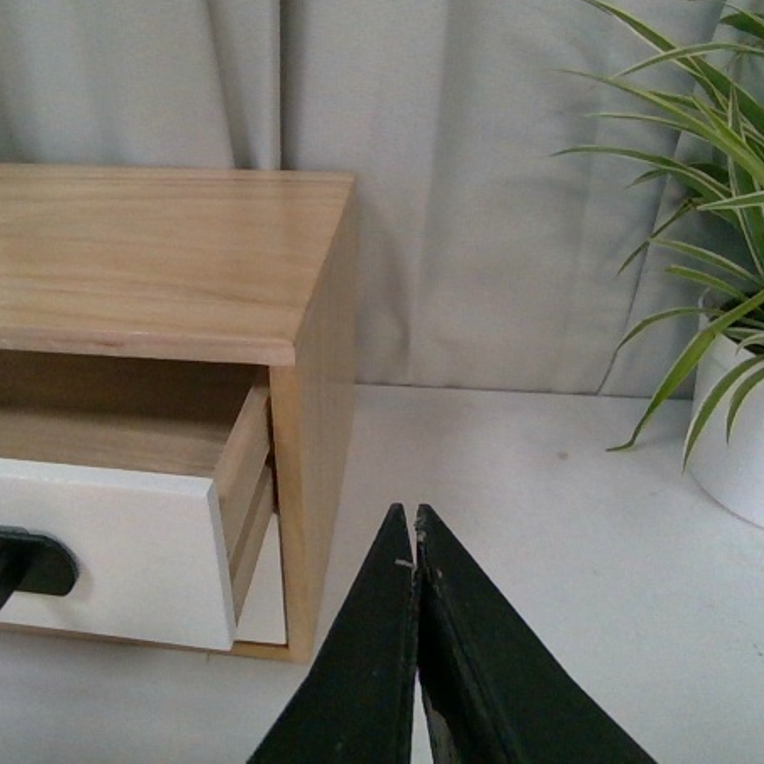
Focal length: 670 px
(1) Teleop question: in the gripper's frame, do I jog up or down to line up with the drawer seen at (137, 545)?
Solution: Shift down.
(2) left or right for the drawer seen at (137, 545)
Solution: Hmm, left.
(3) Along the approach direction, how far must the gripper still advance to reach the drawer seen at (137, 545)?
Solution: 9.1 cm in the pointing direction.
